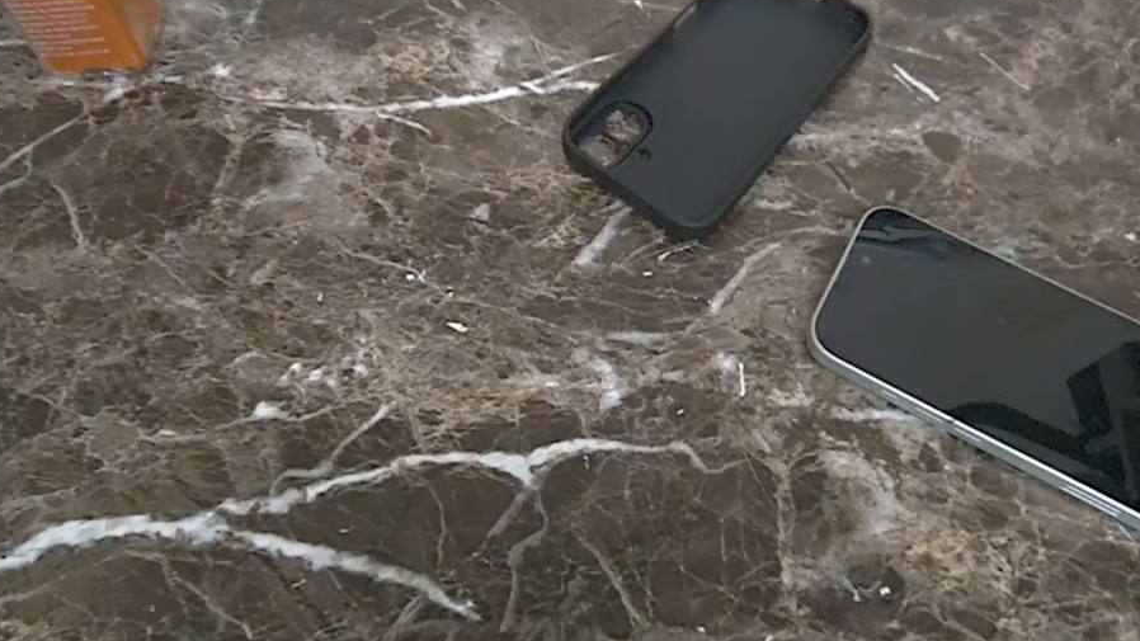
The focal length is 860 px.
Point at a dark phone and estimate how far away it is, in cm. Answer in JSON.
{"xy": [966, 340], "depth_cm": 29.9}
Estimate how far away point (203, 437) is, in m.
0.284
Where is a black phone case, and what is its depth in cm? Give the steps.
Pixel: (729, 86)
Edges: (656, 37), (783, 142)
Span in pixels = √((783 − 656)² + (142 − 37)²) = 165 px
Physical span ≈ 7.4 cm
Distance = focal length × physical span / span in pixels = 860 × 7.4 / 165 = 38.6 cm
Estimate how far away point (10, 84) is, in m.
0.361
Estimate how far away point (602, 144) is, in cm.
34.8
